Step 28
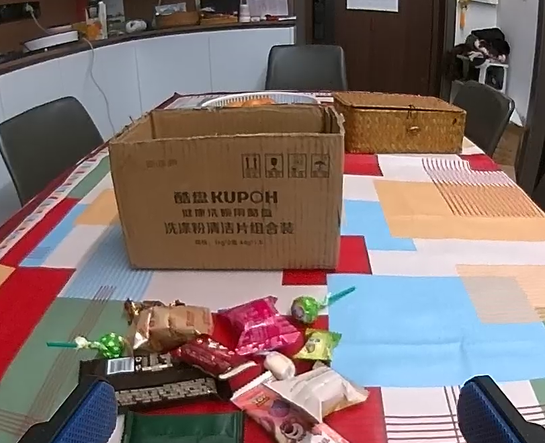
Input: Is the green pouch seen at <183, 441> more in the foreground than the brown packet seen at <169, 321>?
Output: Yep
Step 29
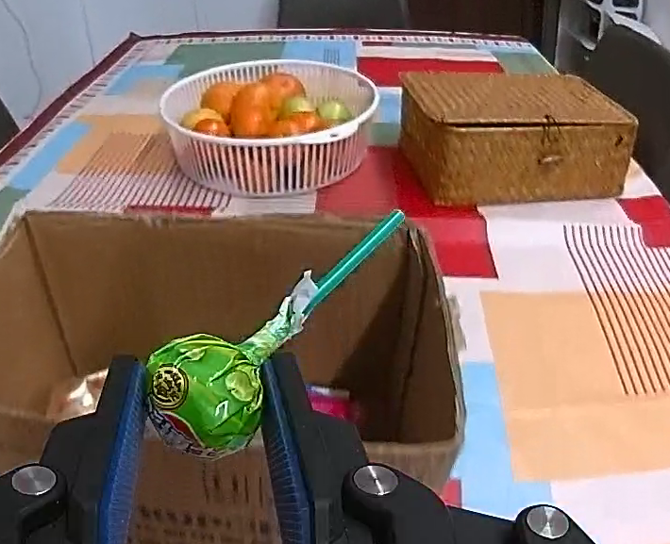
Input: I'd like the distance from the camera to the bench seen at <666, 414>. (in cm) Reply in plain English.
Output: Close to 38.0 cm.
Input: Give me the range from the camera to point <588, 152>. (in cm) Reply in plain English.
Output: The depth is 58.0 cm.
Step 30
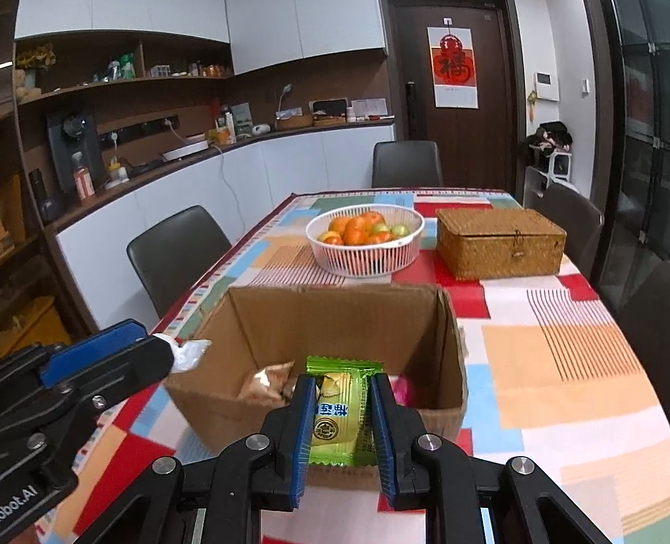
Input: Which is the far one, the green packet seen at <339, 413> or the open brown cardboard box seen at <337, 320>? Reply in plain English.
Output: It would be the open brown cardboard box.
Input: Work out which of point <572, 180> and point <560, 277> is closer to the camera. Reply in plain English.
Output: Should be point <560, 277>.
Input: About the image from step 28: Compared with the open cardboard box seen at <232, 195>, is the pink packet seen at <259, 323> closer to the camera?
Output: Yep
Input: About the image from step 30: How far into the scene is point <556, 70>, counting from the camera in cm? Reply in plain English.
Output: The depth is 147.4 cm.
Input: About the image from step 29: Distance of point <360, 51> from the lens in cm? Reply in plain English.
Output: It's about 103.1 cm away.
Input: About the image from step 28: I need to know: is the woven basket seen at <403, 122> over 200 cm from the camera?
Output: Nope
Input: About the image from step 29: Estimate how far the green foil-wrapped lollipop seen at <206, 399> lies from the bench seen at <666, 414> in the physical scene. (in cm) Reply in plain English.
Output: They're about 40.3 cm apart.
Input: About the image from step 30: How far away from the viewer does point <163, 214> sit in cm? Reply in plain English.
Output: Close to 116.7 cm.
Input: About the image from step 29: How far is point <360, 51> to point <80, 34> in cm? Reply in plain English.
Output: They're about 131.7 cm apart.
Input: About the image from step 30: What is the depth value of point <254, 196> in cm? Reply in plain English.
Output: The camera is 192.1 cm from point <254, 196>.
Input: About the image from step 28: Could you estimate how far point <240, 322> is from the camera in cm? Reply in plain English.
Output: The camera is 33.5 cm from point <240, 322>.
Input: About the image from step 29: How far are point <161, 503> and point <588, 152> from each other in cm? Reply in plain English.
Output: roughly 54.4 cm
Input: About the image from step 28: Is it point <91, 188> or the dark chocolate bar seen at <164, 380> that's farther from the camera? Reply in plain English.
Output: That's point <91, 188>.
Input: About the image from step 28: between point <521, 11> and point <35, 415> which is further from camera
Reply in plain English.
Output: My answer is point <521, 11>.
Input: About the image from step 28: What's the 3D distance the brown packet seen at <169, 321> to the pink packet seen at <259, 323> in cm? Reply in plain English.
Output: The distance is about 7.3 cm.
